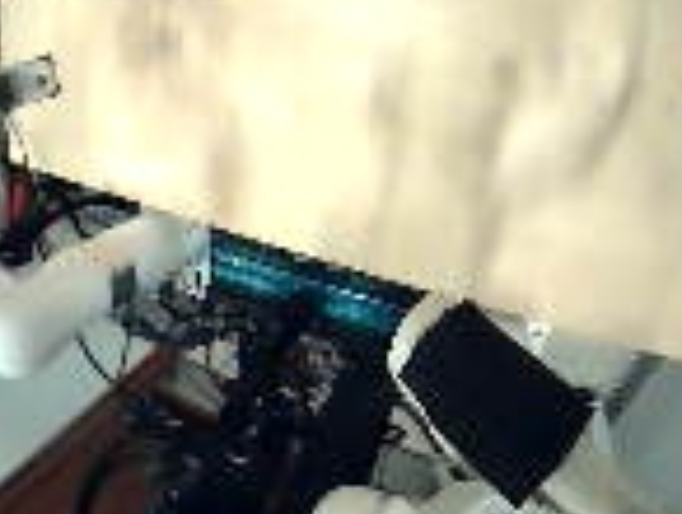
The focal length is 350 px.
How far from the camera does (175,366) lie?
169.3 centimetres

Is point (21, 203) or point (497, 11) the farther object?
point (21, 203)

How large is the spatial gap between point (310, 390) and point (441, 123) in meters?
0.57

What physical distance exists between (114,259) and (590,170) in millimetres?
500

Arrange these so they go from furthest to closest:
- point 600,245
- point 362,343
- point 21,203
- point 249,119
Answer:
1. point 21,203
2. point 362,343
3. point 249,119
4. point 600,245

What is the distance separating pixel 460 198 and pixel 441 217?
2.5cm

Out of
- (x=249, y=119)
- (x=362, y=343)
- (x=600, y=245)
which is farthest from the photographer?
(x=362, y=343)

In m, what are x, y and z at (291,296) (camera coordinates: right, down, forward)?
(-0.067, 0.056, 0.491)

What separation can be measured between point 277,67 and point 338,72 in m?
0.06

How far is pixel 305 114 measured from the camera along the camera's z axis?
0.32m

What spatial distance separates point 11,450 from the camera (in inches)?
36.84

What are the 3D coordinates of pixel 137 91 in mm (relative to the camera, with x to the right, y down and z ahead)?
(-250, -206, 362)

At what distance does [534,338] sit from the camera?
0.38 meters

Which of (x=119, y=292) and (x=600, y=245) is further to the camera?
(x=119, y=292)

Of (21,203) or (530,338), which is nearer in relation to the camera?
(530,338)

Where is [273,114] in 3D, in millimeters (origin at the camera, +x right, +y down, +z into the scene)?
(-66, -143, 332)

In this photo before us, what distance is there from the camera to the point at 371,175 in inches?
13.04

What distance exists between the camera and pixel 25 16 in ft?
1.17

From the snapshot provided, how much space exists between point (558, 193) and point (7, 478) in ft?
6.01

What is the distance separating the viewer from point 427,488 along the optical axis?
1.54 m

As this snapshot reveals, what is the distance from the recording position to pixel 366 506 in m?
0.19

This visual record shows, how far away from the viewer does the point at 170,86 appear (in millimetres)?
349

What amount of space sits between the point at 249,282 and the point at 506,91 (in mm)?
404
